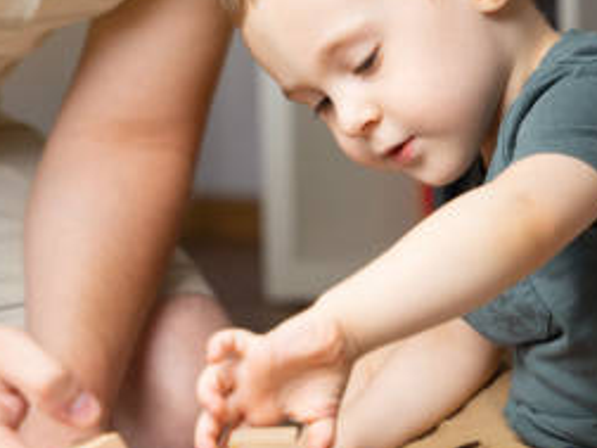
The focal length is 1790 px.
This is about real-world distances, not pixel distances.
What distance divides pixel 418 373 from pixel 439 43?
303 mm

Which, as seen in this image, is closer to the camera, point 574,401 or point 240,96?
point 574,401

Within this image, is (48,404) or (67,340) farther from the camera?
(67,340)

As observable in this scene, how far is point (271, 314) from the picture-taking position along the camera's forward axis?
96.0 inches

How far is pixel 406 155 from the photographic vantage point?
46.4 inches

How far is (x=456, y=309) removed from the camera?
0.92 meters

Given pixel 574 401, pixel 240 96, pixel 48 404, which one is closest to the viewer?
pixel 48 404

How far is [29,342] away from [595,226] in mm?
404

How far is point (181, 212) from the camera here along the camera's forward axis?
1397mm

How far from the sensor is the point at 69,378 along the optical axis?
84 cm

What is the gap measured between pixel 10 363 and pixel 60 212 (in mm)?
506

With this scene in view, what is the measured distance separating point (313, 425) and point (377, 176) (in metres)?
1.71

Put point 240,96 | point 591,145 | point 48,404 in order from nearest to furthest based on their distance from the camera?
1. point 48,404
2. point 591,145
3. point 240,96

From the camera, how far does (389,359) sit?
54.8 inches

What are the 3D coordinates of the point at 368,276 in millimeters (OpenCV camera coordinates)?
(35, 26, 906)

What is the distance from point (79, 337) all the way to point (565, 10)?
3.90 feet

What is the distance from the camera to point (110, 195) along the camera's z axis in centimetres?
135

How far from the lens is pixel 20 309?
1.49 metres

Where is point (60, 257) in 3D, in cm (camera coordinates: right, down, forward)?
(-18, 2, 132)

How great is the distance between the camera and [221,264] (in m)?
2.88

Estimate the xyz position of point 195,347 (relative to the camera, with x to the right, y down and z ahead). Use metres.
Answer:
(-0.08, 0.10, 1.46)

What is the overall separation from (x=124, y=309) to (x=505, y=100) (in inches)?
12.7

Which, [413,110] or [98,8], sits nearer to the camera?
[413,110]
